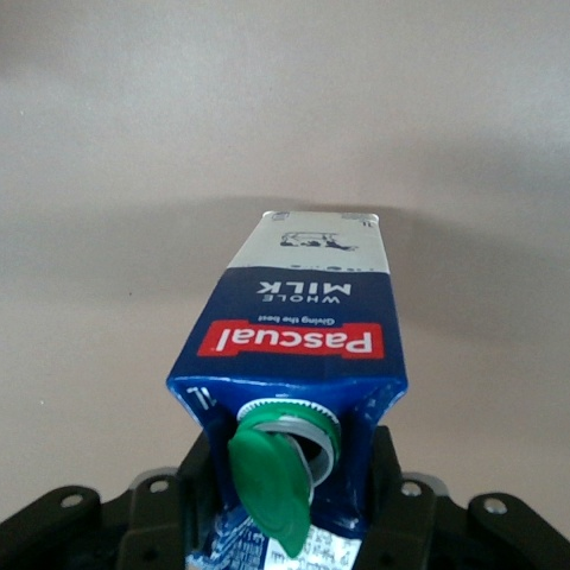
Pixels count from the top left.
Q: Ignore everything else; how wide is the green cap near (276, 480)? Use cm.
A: 2.4cm.
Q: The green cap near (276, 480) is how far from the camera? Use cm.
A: 11.8cm.
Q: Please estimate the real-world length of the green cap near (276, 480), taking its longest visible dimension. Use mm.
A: 35mm.
